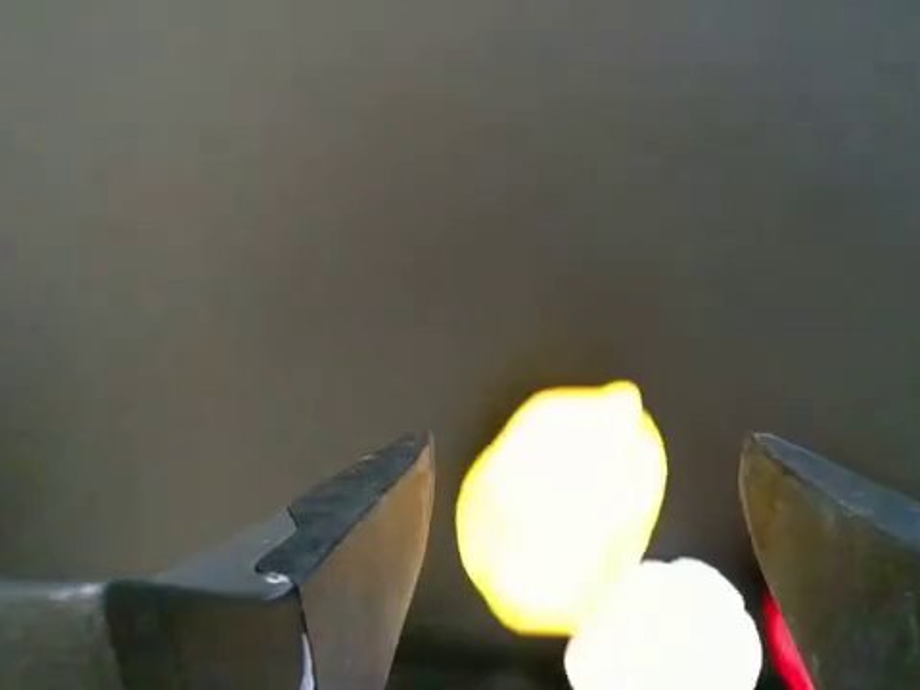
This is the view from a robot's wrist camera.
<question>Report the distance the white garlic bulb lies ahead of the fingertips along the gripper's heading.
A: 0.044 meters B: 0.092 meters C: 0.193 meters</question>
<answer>A</answer>
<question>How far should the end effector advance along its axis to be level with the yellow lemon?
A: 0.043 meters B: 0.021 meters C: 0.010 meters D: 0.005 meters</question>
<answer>A</answer>
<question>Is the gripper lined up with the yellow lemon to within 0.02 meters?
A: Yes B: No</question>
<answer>B</answer>
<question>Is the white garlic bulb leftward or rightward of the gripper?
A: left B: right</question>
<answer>B</answer>
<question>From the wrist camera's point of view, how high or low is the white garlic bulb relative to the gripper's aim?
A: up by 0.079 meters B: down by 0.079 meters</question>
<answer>B</answer>
